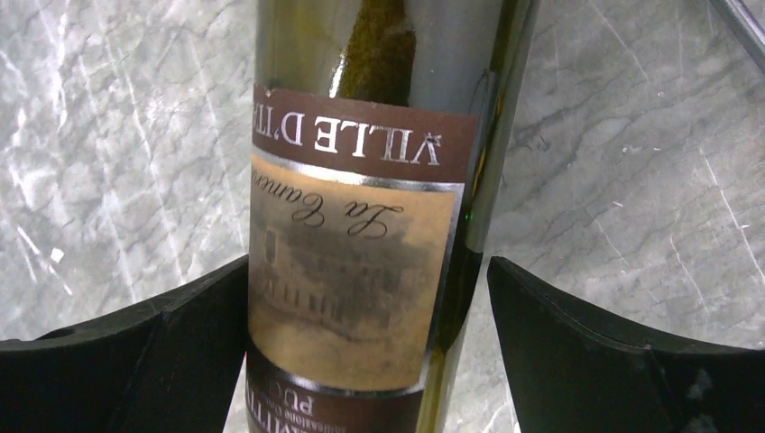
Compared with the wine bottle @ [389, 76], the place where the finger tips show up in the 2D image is lower.
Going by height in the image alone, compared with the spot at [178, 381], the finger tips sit higher.
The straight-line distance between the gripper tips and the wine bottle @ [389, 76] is 8.3 cm.
